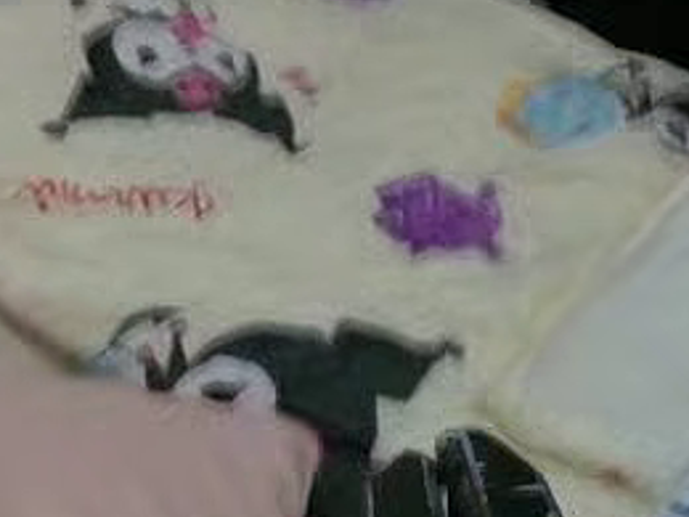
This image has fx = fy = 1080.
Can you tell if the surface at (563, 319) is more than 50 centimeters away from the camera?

yes

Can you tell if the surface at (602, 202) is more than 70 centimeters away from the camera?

yes

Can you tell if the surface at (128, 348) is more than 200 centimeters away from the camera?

no

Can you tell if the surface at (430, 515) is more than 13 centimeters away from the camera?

no

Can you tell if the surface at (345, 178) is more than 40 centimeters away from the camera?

yes

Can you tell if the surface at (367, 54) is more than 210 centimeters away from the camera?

no

